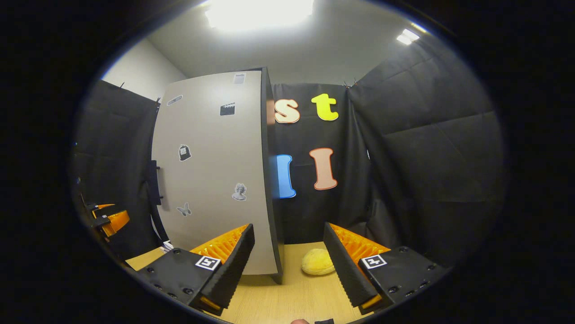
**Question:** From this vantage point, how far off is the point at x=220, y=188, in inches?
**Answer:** 12.5 inches.

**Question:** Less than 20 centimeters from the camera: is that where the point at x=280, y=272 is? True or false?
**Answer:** False.

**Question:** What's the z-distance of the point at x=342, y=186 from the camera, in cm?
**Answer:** 91.1 centimeters.

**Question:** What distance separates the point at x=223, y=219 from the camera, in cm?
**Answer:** 31.6 centimeters.

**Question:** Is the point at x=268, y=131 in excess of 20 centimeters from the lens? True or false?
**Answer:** True.

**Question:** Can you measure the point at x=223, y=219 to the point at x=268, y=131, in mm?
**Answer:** 291 millimeters.

